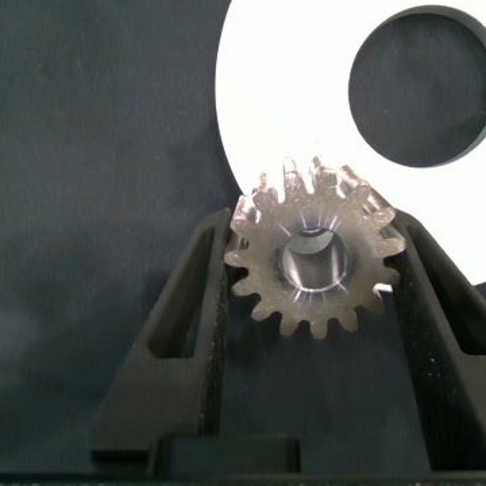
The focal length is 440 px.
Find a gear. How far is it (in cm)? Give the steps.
Position in the image: (311, 243)
Edges: (300, 322), (331, 170)
Apparent span = √((331 - 300)² + (322 - 170)²) = 155 px
Real span ≈ 3.7 cm
Depth = focal length × real span / apparent span = 440 × 3.7 / 155 = 10.5 cm
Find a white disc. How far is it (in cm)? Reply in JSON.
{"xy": [290, 39], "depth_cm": 13.9}
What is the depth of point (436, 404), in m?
0.082
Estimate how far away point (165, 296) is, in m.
0.089
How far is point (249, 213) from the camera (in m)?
0.101
